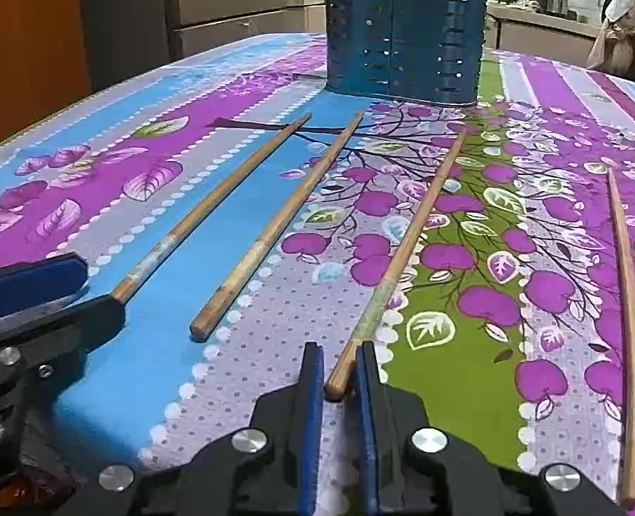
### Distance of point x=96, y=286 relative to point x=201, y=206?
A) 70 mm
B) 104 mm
A) 70 mm

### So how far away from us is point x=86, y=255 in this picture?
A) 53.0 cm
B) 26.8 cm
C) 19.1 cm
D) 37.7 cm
C) 19.1 cm

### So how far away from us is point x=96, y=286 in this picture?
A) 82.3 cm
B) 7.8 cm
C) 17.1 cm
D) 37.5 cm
C) 17.1 cm

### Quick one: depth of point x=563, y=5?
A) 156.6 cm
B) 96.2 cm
A) 156.6 cm

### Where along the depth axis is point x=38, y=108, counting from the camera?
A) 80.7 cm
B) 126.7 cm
A) 80.7 cm

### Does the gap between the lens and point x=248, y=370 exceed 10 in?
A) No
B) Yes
A) No

